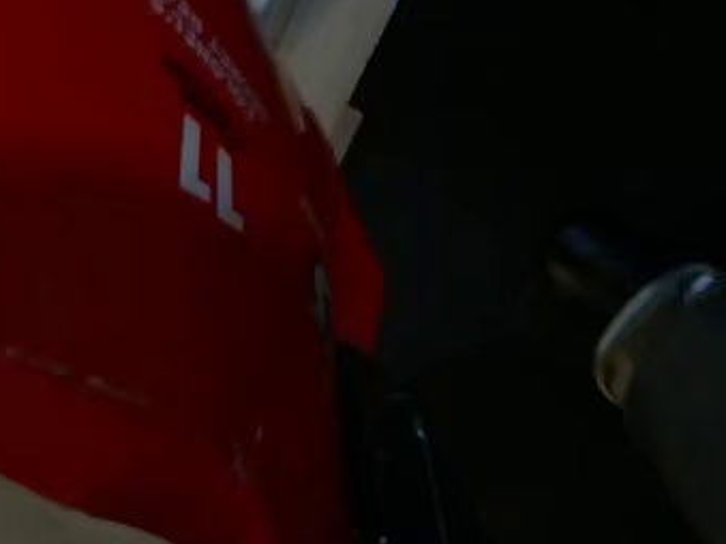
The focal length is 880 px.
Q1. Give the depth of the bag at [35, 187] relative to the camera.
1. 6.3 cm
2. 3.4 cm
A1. 1

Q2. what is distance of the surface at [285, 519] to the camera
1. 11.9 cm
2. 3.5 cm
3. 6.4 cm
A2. 3

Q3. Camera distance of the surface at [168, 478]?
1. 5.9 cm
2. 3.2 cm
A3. 1

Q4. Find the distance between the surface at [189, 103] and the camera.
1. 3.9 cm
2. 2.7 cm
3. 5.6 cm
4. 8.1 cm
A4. 4

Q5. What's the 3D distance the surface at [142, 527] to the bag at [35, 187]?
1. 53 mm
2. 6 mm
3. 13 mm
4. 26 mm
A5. 4

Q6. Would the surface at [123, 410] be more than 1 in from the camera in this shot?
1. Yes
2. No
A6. 1

